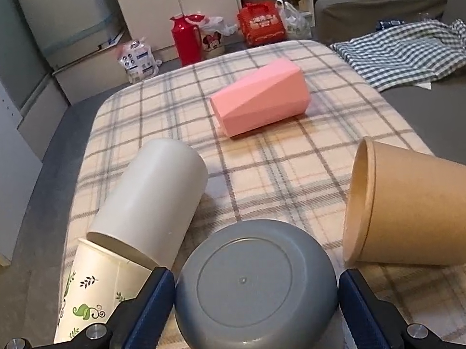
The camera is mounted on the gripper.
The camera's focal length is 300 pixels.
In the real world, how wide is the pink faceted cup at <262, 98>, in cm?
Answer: approx. 6.1 centimeters
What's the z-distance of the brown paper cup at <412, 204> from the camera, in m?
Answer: approx. 0.153 meters
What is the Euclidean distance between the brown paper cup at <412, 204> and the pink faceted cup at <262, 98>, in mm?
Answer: approx. 191 millimeters
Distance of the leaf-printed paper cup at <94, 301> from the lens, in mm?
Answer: approx. 158 millimeters
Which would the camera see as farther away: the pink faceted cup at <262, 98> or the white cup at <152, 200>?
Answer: the pink faceted cup
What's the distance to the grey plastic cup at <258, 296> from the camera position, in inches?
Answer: approx. 3.8 inches
